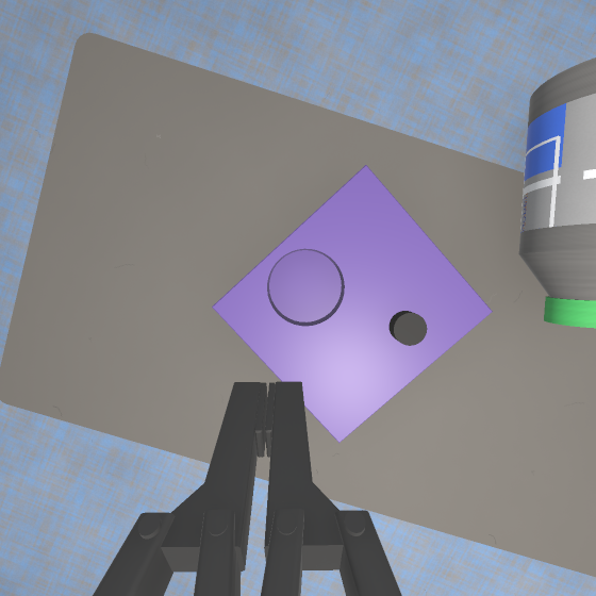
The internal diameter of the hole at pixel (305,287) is 4.0 centimeters.
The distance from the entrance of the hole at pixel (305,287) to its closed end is 1.3 centimeters.
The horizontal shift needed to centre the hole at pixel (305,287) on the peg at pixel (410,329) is 5.6 centimeters.
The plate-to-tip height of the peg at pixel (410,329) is 0.8 centimeters.
